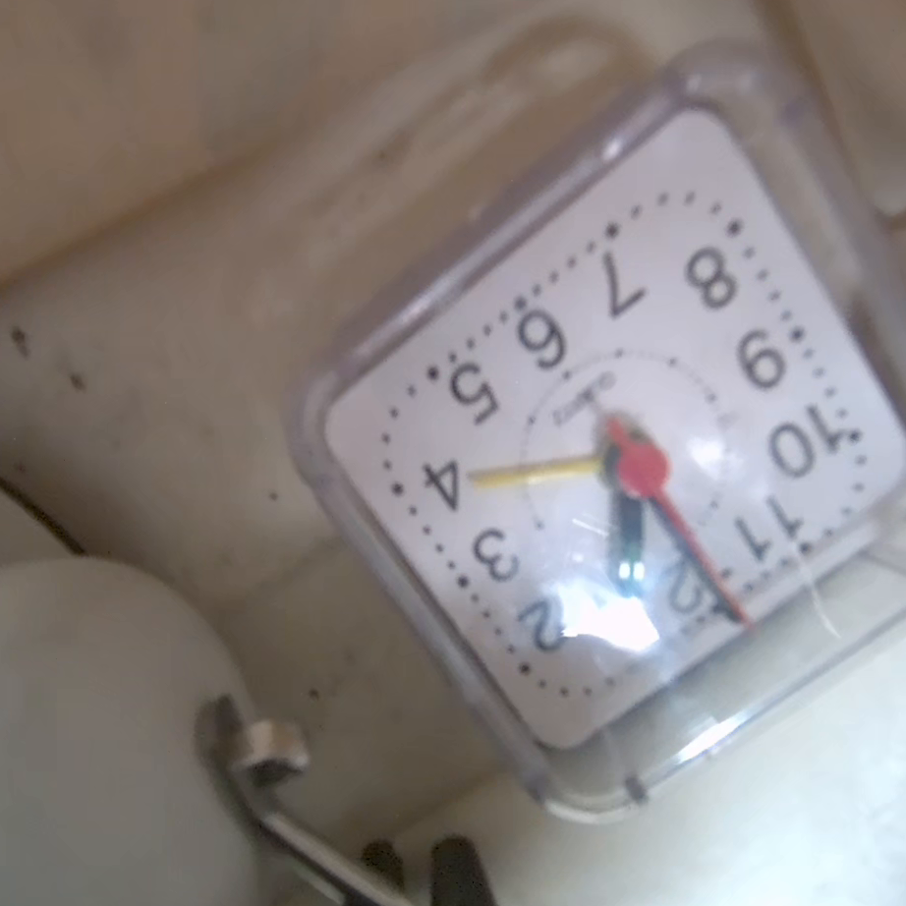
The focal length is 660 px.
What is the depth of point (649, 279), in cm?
8.5
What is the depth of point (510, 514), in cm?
9.4
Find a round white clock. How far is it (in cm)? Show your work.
Position in the image: (642, 444)
Edges: (500, 204), (813, 675)
Span in pixels = √((813 − 500)² + (675 − 204)²) = 566 px
Physical span ≈ 7.4 cm
Depth = focal length × physical span ÷ span in pixels = 660 × 7.4 ÷ 566 = 8.6 cm
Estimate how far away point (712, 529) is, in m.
0.090
